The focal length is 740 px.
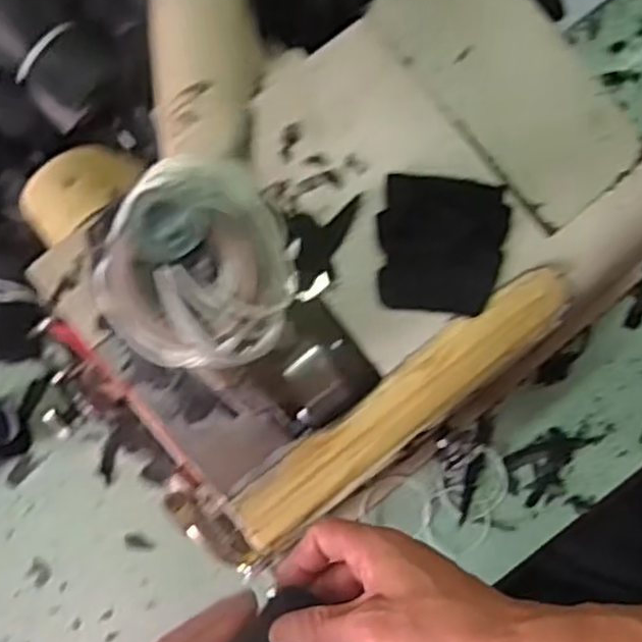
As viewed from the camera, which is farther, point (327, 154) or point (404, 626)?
point (327, 154)

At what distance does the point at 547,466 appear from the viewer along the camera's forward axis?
1.828 ft

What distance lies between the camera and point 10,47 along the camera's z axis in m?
0.51

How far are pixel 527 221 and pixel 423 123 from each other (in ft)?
0.28

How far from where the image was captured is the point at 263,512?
1.390 ft

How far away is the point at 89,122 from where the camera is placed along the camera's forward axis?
20.57 inches

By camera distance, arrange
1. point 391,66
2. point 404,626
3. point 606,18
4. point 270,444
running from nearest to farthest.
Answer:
point 404,626
point 270,444
point 391,66
point 606,18

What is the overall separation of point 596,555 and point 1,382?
478 millimetres

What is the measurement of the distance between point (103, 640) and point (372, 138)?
399mm

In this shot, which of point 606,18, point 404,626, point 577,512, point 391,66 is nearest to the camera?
point 404,626

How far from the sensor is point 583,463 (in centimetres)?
55.7

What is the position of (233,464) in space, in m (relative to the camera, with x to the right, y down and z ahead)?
(-0.049, 0.083, 0.427)

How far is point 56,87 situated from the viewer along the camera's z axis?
0.52 metres

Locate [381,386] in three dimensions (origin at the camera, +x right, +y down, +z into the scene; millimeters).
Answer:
(36, 40, 436)

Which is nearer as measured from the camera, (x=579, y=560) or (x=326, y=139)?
(x=326, y=139)

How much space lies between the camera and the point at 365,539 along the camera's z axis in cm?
37.2

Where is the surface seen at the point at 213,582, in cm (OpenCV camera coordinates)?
(-8.0, 19.6, 54.4)

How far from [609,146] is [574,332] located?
157mm

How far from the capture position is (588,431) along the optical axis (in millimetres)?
563

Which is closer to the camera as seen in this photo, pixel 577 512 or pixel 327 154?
pixel 327 154

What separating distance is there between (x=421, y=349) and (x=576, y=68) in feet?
0.66

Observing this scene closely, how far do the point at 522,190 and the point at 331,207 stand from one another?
0.382 ft

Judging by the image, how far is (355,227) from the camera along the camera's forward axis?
0.45 metres
